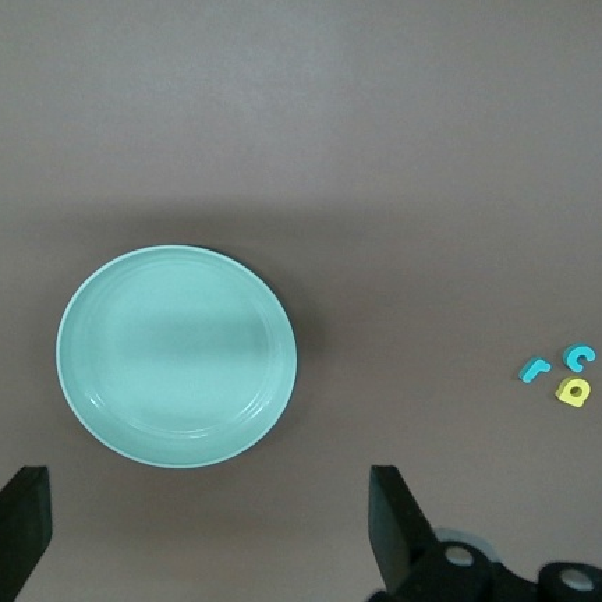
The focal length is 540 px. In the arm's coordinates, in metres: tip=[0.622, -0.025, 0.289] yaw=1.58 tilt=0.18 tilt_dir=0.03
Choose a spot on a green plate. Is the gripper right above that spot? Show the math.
Green plate: pixel (174, 356)
Going straight down, the gripper lands at: (229, 261)
Offset right in the image ≈ -0.050 m
Offset up in the image ≈ -0.088 m
Image right, in the arm's axes = (cos(yaw), sin(yaw)) = (cos(1.58), sin(1.58)) = (-0.009, 1.000)
Image up, in the arm's axes = (-sin(yaw), cos(yaw)) = (-1.000, -0.009)
Move = offset right * image right + offset up * image up = -0.050 * (-0.009, 1.000) + (-0.088) * (-1.000, -0.009) = (0.088, -0.049) m
Target = tip + move = (0.622, -0.025) + (0.088, -0.049) = (0.710, -0.074) m
Distance to move = sqrt(0.088^2 + (-0.049)^2) = 0.101 m
Lined up (within 0.02 m)? 0.101 >= 0.02, so no
